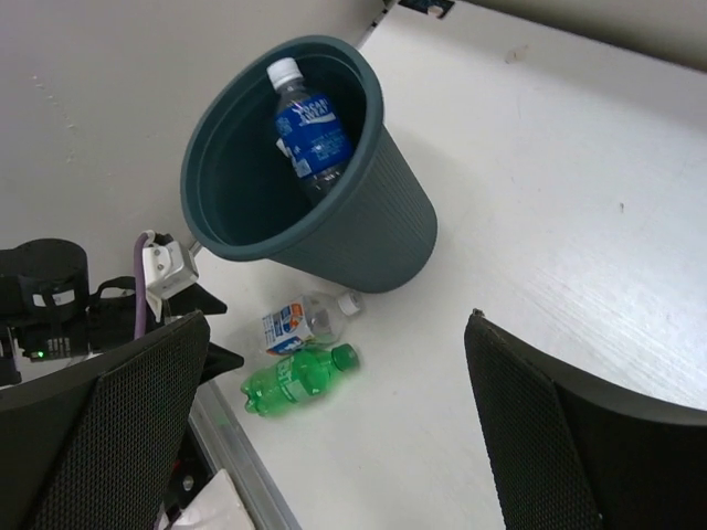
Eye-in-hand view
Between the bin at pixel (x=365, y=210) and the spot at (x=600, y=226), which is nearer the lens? The bin at pixel (x=365, y=210).
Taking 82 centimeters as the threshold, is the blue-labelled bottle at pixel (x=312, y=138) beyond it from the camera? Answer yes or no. No.
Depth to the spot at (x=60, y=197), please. Approximately 66.6 centimeters.
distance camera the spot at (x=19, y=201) Approximately 63.5 centimeters.
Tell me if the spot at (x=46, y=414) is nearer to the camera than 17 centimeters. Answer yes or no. Yes.
